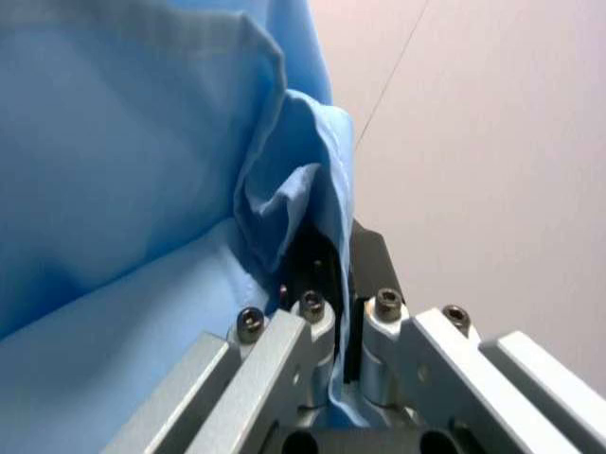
Of the two, the spot at pixel (382, 327) and the spot at pixel (564, 234), which is closest to the camera?
Should be the spot at pixel (382, 327).
closest to cam between the spot at pixel (384, 334) and the spot at pixel (605, 282)?
The closer one is the spot at pixel (384, 334).
For the log: distance between the spot at pixel (542, 217) and the spot at pixel (605, 282)?
Somewhere around 3.6 inches.
In three-dimensional space, how far apart are the spot at pixel (564, 234) and the spot at pixel (384, 334)?
Best guess: 18.2 inches.
